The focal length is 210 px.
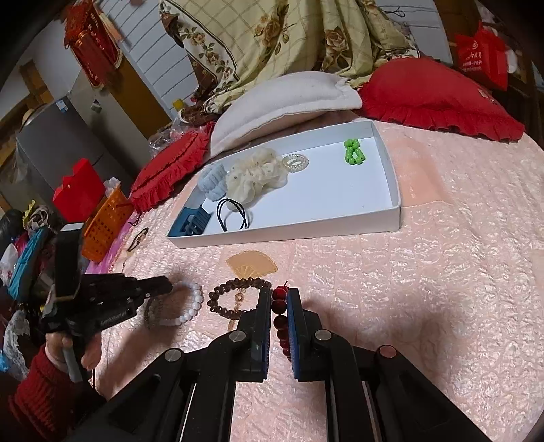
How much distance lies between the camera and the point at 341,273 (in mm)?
189

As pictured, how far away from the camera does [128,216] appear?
0.65 m

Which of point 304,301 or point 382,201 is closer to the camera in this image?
point 304,301

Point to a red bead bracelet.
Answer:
(279, 307)

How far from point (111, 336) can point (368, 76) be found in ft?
3.90

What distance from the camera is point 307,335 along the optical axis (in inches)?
3.13

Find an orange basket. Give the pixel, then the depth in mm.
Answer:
(105, 227), 563 mm

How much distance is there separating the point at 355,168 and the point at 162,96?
1.42 meters

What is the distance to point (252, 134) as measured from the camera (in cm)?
43.4

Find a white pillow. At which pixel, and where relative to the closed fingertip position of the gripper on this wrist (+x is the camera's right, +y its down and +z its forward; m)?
(285, 98), offset (0.024, -0.334, 0.235)

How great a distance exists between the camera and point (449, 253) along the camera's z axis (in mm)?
145

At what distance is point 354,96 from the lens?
30.7cm

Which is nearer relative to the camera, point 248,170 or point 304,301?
point 304,301

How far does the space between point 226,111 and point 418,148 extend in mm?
474

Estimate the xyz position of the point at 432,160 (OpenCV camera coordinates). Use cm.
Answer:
(21.9, -11.1, 21.3)

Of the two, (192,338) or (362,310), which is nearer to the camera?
(362,310)

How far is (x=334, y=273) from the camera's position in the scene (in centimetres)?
19.3

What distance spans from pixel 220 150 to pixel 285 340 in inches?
19.03

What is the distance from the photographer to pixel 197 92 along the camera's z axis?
84.1 centimetres

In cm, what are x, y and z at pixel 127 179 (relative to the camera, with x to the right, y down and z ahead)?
(-113.5, -47.8, 128.7)
